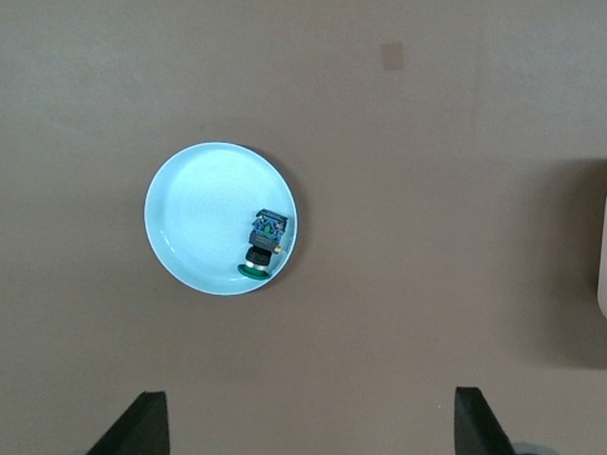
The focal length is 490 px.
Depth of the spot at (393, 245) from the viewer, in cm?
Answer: 57.7 cm.
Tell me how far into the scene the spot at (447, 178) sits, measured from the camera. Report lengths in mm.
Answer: That's 550 mm.
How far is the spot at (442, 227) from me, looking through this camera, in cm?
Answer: That's 56.2 cm.
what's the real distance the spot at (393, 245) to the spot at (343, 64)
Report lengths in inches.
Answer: It's about 8.6 in.
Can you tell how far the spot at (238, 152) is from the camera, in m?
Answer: It's 0.576 m away.
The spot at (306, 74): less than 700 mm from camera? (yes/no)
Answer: yes
